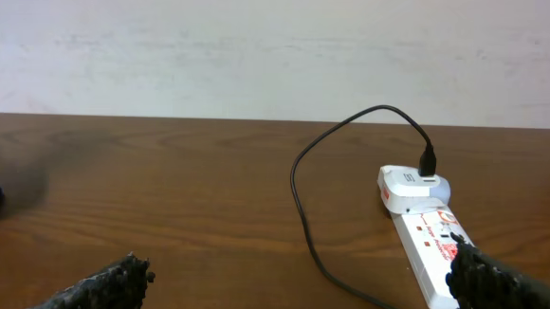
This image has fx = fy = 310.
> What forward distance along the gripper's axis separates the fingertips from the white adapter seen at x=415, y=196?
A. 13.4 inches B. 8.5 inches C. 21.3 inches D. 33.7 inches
B.
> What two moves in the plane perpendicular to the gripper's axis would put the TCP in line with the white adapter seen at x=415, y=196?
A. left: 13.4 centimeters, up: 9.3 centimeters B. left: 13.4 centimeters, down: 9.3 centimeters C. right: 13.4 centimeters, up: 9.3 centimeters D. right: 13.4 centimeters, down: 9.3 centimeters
D.
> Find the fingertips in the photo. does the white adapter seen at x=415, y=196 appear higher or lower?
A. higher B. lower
A.
